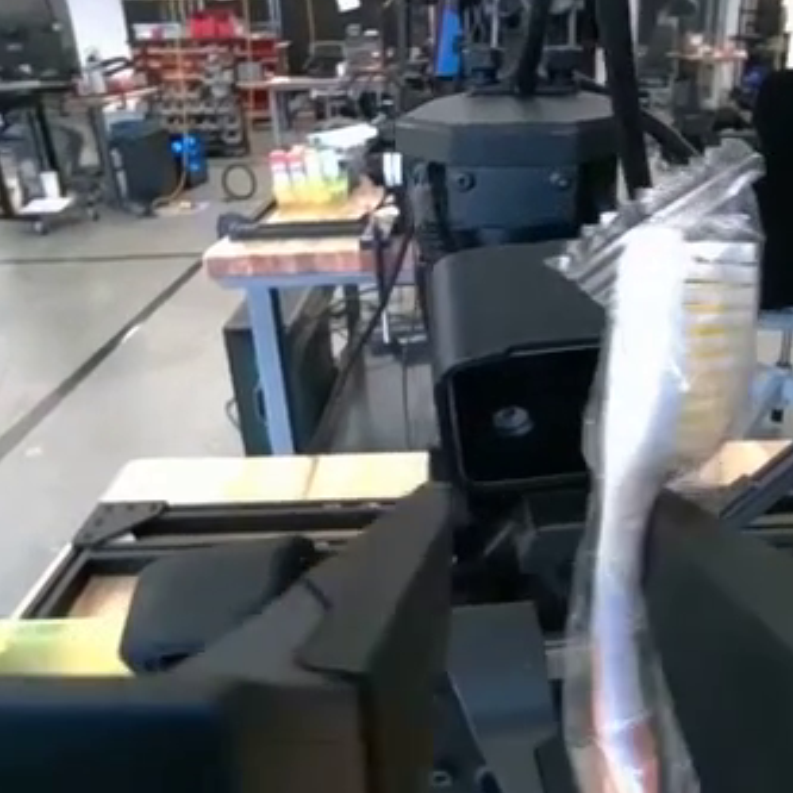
Aligning with the wrapped toothbrush at (646,491). Lateral correction? Vertical correction in cm? Digits only. Positive means right and up.
1.2, 0.9
What's the z-distance of the wrapped toothbrush at (646,491) from the camera in cm? Digits only.
10.2
